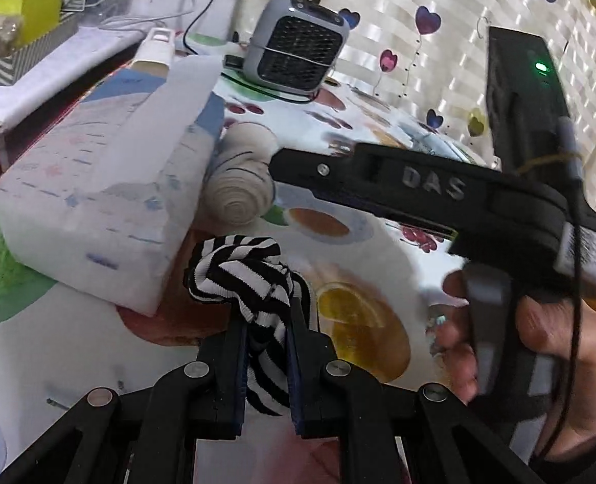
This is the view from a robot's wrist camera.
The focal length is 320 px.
Depth-wise, of the surface at x=395, y=95 and the surface at x=228, y=449, the nearer is the surface at x=228, y=449.
Of the two, the surface at x=292, y=387 and the surface at x=365, y=239, the farther is the surface at x=365, y=239.
The image puts the surface at x=89, y=57 at a depth of 11.5 inches.
The surface at x=213, y=275 has a depth from the camera of 4.2 inches.
The distance of the surface at x=365, y=239 from the surface at x=89, y=57 is about 16.0 inches.
The estimated depth of the surface at x=521, y=259 from the camera is 3.5 inches.
